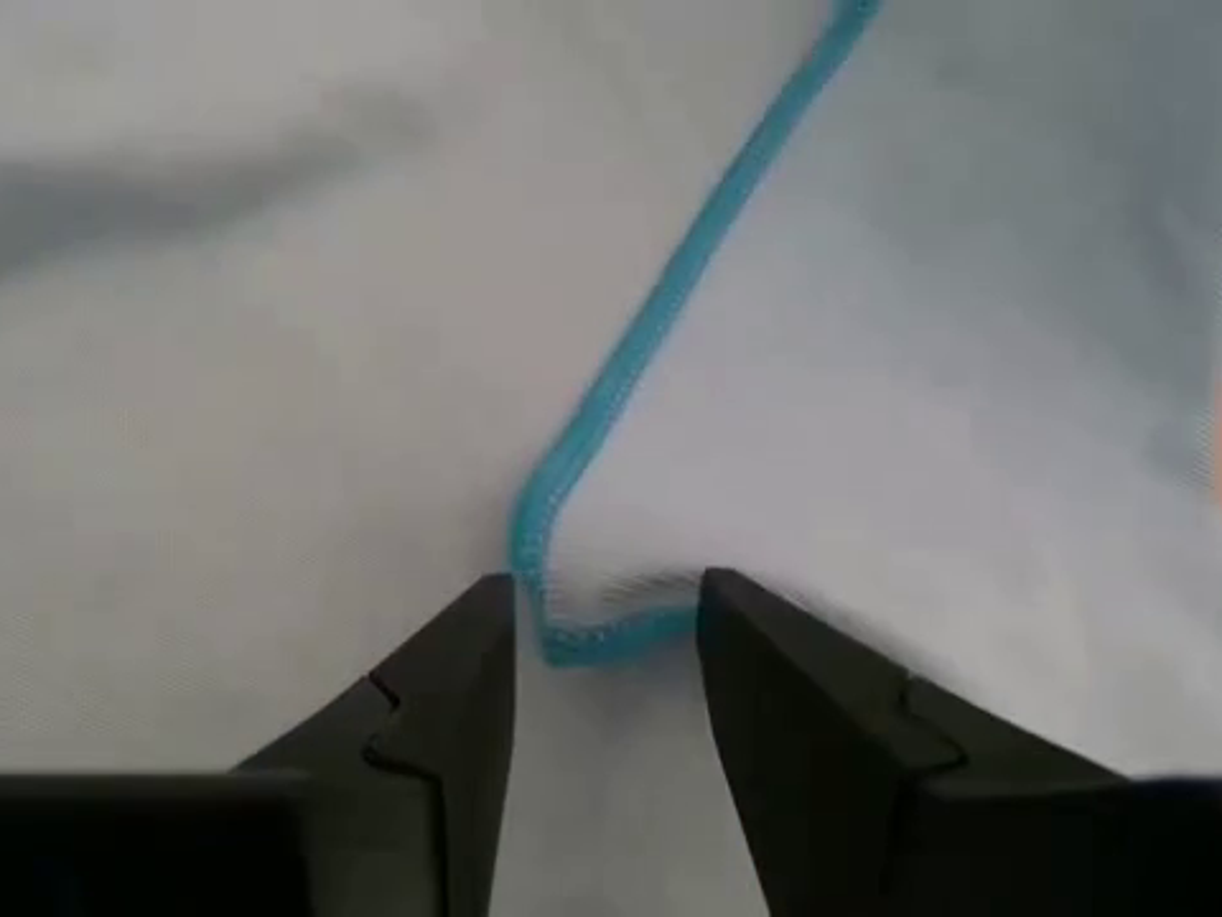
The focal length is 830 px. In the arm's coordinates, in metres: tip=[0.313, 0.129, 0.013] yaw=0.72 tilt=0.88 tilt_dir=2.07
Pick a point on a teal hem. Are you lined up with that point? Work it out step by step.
Teal hem: pixel (581, 645)
Where the gripper would land, going straight down: (548, 654)
Offset right in the picture ≈ 0.006 m
Offset up in the picture ≈ 0.003 m
Picture right, in the arm's axes = (cos(yaw), sin(yaw)) = (cos(0.72), sin(0.72)) = (0.752, 0.659)
Picture up, in the arm's axes = (-sin(yaw), cos(yaw)) = (-0.659, 0.752)
Move = offset right · picture right + offset up · picture up = 0.006 · (0.752, 0.659) + 0.003 · (-0.659, 0.752) = (0.003, 0.006) m
Target = tip + move = (0.313, 0.129) + (0.003, 0.006) = (0.316, 0.135) m
Length of the move = √(0.003² + 0.006²) = 0.007 m
Lined up (within 0.02 m)? 0.007 < 0.02, so yes
